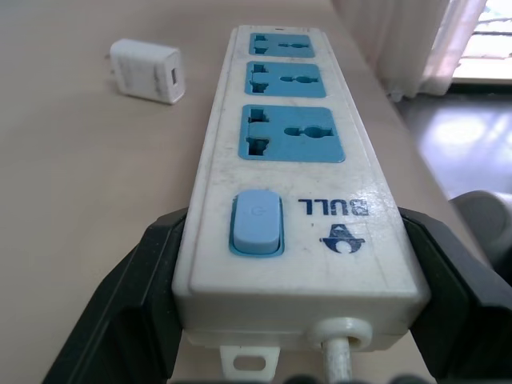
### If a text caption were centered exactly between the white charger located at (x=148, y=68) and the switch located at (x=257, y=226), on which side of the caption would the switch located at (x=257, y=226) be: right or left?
right

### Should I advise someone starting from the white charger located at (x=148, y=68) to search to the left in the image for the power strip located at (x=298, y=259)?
no

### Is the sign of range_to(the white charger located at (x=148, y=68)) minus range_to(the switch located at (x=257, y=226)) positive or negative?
positive

